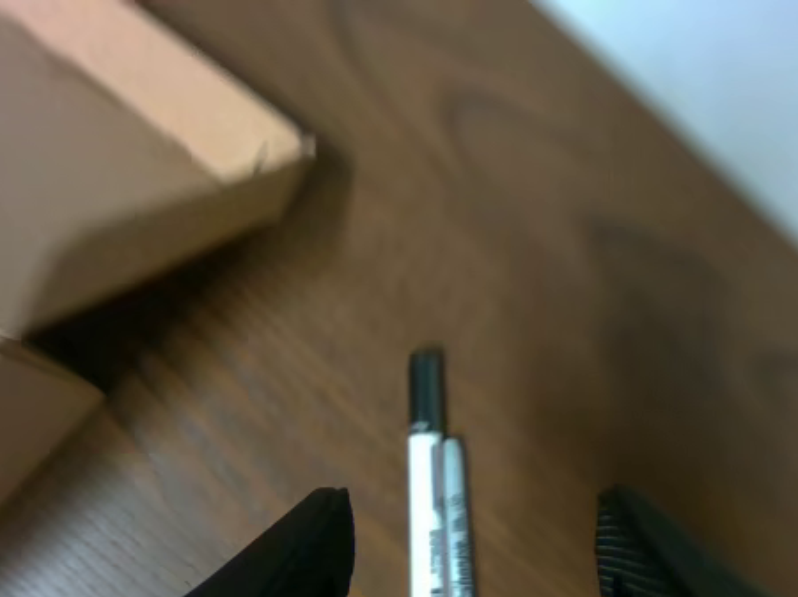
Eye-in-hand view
<question>remaining TCP advance to the marker located at 426,364? Reply in plain English.</question>
<answer>Roughly 16.8 cm ahead of the tips.</answer>
<question>left or right of the jaws: the marker located at 426,364
Reply in plain English.</question>
<answer>Confirmed: left.</answer>
